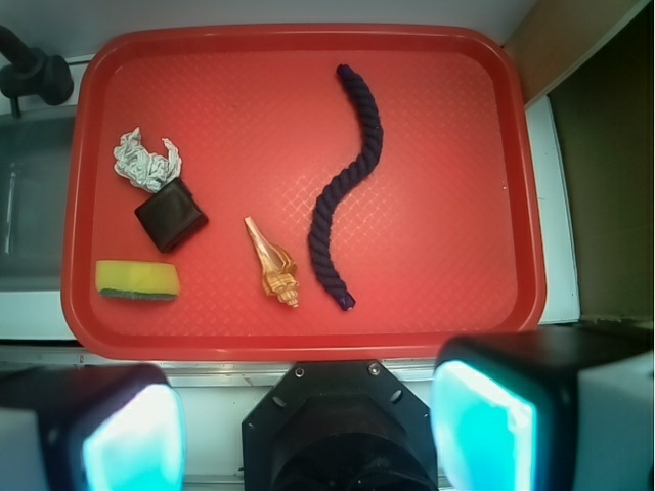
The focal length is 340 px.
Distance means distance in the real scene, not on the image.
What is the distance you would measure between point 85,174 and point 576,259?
1.483 feet

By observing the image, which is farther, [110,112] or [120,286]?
[110,112]

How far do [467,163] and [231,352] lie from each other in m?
0.262

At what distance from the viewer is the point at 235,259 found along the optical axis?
0.943ft

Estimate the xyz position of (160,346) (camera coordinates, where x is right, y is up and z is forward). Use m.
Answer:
(-0.122, -0.077, 0.269)

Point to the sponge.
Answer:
(138,279)

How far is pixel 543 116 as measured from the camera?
0.310 metres

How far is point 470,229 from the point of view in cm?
29.3

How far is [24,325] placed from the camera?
28.7 centimetres

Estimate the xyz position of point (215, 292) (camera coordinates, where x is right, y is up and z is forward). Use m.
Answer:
(-0.081, -0.035, 0.284)

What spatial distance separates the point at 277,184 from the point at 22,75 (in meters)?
0.259

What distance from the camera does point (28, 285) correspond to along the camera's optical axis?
0.958 ft

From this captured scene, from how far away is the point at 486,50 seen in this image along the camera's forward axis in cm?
30.3

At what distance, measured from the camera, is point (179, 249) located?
0.288 metres

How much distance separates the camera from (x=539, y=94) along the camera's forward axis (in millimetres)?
281

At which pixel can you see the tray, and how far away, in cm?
[450,297], 28.6 cm

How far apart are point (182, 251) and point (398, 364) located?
20.7 cm

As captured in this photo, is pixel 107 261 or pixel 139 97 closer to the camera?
pixel 107 261
